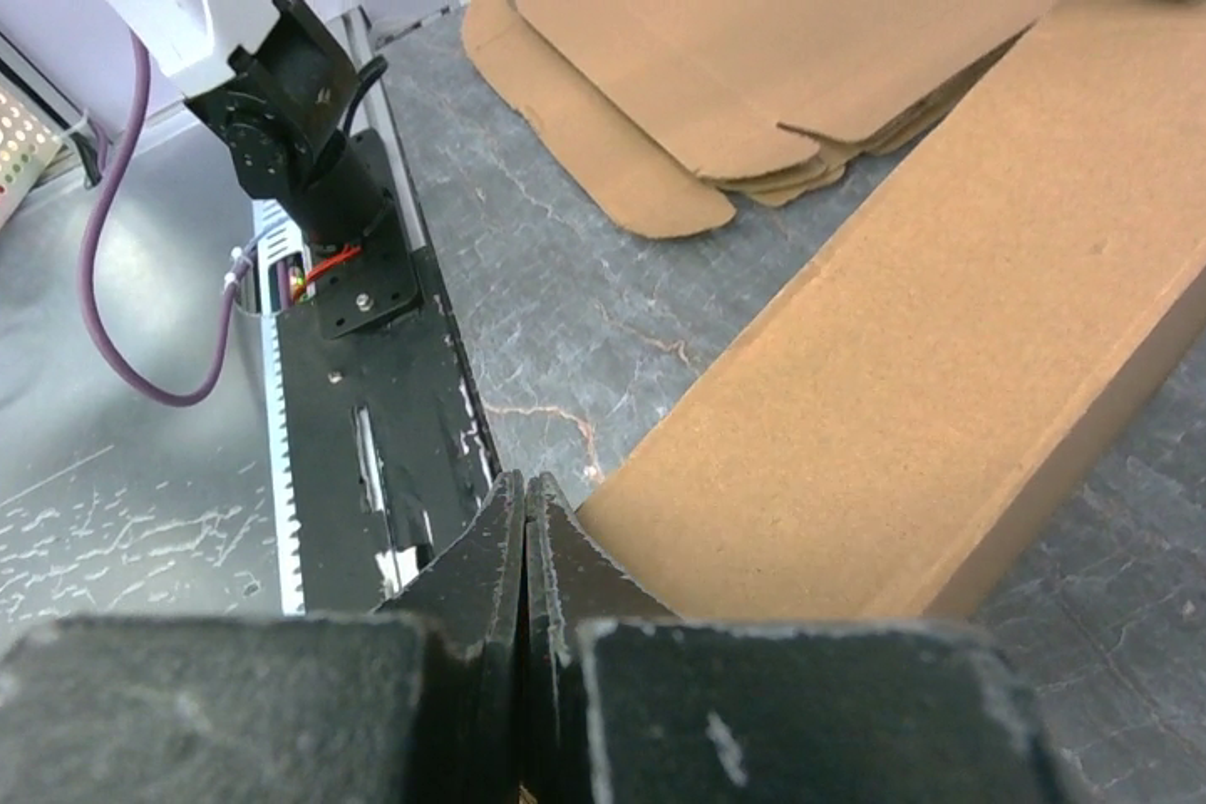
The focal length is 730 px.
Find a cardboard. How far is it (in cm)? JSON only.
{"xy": [865, 459], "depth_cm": 13.6}
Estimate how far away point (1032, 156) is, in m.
0.15
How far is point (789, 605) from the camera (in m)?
0.13
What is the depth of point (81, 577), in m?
0.44
